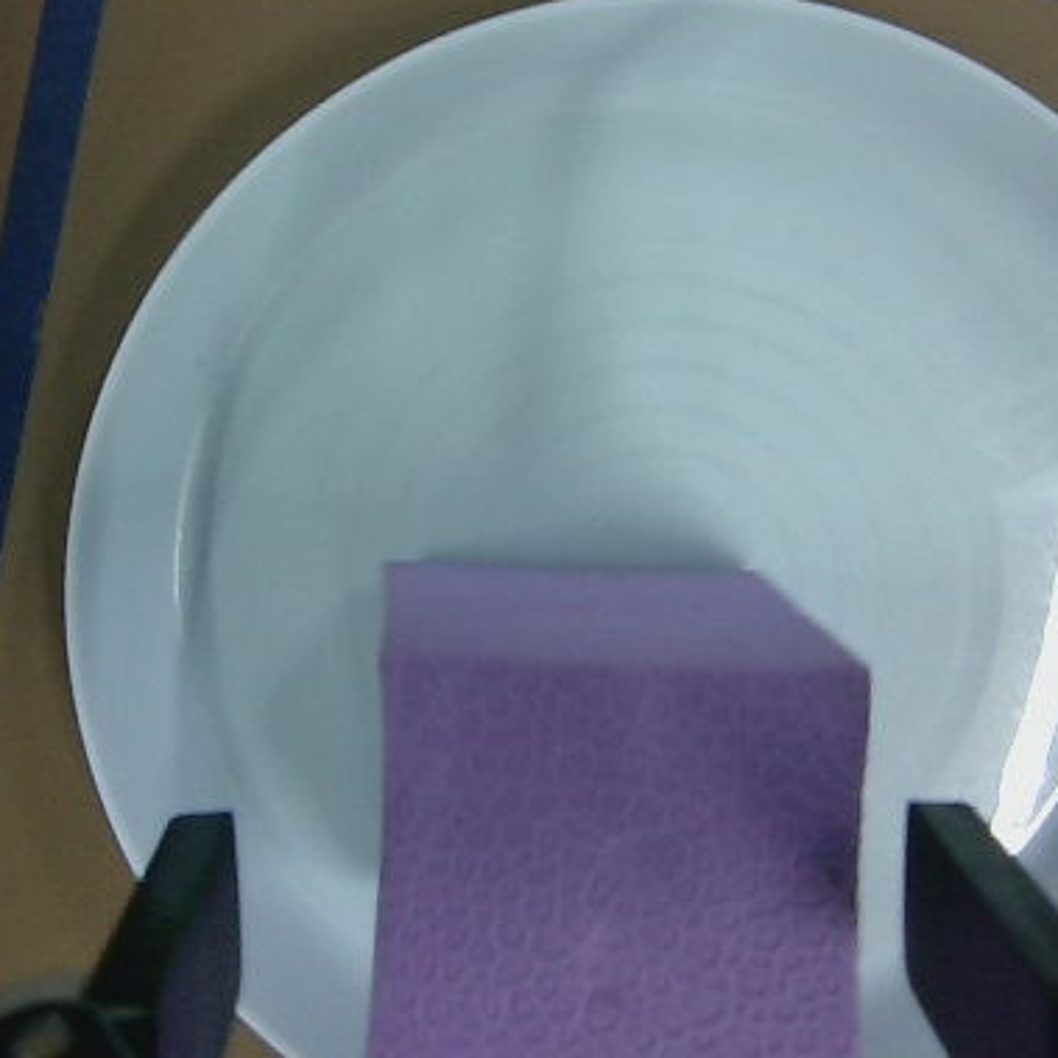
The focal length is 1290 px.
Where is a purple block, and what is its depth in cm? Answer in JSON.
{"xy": [623, 808], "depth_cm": 16.0}
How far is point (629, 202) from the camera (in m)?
0.21
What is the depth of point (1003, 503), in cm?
21.6
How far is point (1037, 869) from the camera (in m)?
0.13
